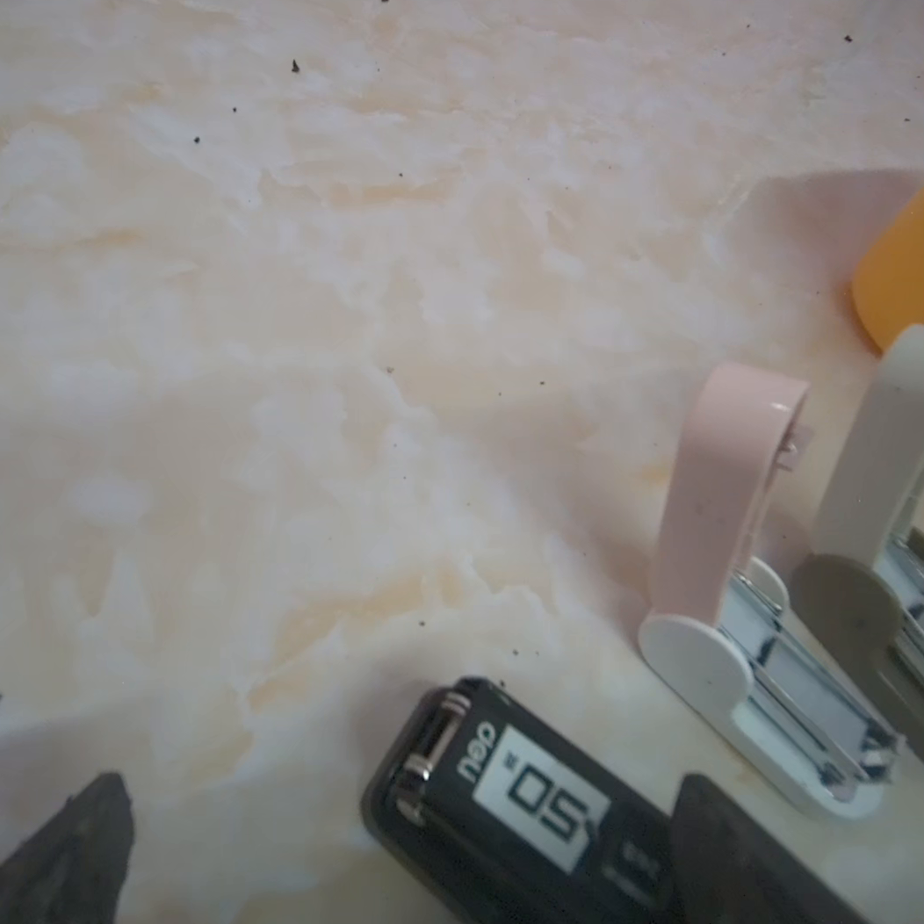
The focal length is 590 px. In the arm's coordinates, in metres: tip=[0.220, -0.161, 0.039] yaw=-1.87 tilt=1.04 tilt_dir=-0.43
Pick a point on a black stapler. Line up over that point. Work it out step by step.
Black stapler: at (541, 806)
Where the gripper would land: (356, 824)
Error right in the picture: about 0.026 m
Error up in the picture: about 0.001 m
Picture right, in the arm's axes = (cos(yaw), sin(yaw)) = (cos(-1.87), sin(-1.87)) = (-0.295, -0.956)
Picture up, in the arm's axes = (-sin(yaw), cos(yaw)) = (0.956, -0.295)
Move = error right * picture right + error up * picture up = 0.026 * (-0.295, -0.956) + 0.001 * (0.956, -0.295) = (-0.007, -0.025) m
Target = tip + move = (0.220, -0.161) + (-0.007, -0.025) = (0.213, -0.186) m
Distance to move = sqrt((-0.007)^2 + (-0.025)^2) = 0.026 m
Lined up already (within 0.02 m)? 0.026 >= 0.02, so no
